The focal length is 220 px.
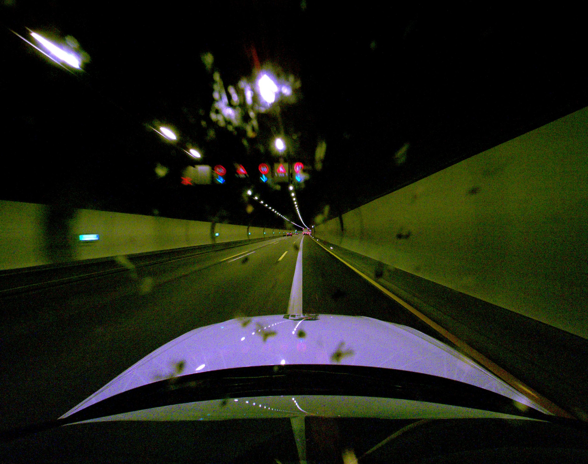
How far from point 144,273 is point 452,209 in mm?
10836

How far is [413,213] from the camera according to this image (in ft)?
25.0

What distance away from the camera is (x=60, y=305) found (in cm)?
486

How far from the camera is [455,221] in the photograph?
5541 mm

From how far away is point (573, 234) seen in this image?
3123 millimetres

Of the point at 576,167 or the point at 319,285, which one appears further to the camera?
the point at 319,285

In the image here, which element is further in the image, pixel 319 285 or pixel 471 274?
pixel 319 285

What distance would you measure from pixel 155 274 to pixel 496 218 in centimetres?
1052

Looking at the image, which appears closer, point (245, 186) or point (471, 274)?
point (471, 274)

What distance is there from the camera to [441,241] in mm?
6042

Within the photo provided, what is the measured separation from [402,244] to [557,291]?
16.9ft

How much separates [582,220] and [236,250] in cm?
1958

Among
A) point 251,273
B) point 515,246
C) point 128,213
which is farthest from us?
point 128,213

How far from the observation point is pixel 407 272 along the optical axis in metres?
7.15

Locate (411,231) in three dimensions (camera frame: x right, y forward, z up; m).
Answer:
(4.02, 7.81, -0.03)

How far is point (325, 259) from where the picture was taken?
12.4 m

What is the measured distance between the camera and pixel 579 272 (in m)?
2.99

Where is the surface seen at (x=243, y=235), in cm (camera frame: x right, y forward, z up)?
(-1177, 4751, -113)

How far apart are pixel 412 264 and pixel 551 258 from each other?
13.2 ft

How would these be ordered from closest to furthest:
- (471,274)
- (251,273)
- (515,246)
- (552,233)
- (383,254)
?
(552,233), (515,246), (471,274), (251,273), (383,254)

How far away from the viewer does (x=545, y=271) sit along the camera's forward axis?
3394 mm

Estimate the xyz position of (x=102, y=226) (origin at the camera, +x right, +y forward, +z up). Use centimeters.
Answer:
(-1271, 1427, 28)

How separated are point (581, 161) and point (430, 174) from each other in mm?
3327
